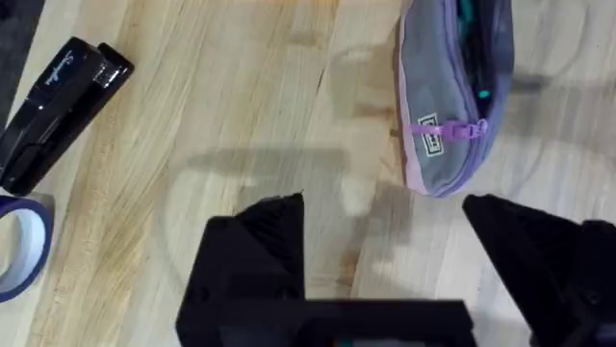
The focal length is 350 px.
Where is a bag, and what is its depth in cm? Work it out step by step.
Pixel: (456, 32)
Endpoints: (399, 98), (505, 98)
Apparent span = 505 - 399 = 106 px
Actual span ~ 10.1 cm
Distance = focal length * actual span / apparent span = 350 * 10.1 / 106 = 33.3 cm
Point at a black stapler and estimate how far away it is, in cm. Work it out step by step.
Pixel: (89, 70)
Endpoints: (29, 92), (77, 134)
Apparent span = sqrt((77 - 29)**2 + (134 - 92)**2) = 64 px
Actual span ~ 6.0 cm
Distance = focal length * actual span / apparent span = 350 * 6.0 / 64 = 32.8 cm
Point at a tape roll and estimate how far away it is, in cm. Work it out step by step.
Pixel: (33, 215)
Endpoints: (26, 200), (26, 287)
Apparent span = 287 - 200 = 87 px
Actual span ~ 8.9 cm
Distance = focal length * actual span / apparent span = 350 * 8.9 / 87 = 35.8 cm
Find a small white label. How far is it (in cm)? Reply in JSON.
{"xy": [433, 141], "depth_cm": 33.1}
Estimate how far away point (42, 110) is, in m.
0.33
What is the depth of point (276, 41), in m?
0.39
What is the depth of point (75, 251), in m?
0.37
